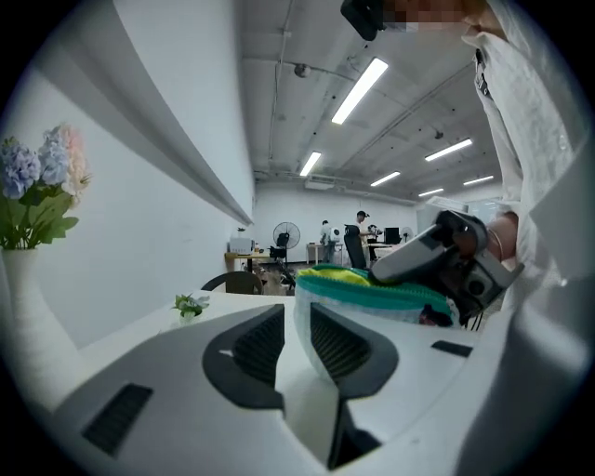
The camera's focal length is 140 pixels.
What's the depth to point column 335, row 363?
0.07 metres.
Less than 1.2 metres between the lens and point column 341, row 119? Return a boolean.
False
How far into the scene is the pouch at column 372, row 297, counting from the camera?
0.09 metres.
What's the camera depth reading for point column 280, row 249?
3.94 metres.
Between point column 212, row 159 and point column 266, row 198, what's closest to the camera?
Point column 212, row 159.
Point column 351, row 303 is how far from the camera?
0.10 metres.
